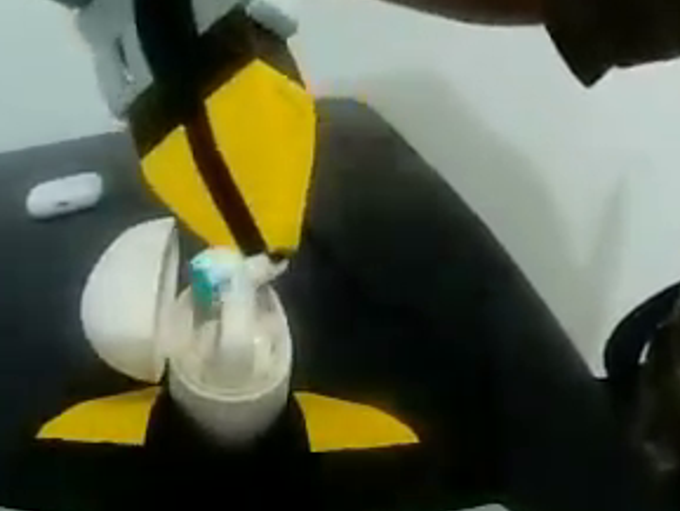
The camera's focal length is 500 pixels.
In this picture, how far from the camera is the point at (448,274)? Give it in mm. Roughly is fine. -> 204 mm.
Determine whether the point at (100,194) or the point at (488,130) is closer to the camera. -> The point at (100,194).
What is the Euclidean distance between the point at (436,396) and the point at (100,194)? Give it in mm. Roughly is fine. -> 289 mm.
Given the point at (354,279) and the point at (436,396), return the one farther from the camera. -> The point at (354,279).
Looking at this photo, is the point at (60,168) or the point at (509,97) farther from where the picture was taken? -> The point at (509,97).
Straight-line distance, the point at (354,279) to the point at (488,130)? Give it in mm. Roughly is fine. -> 571 mm.
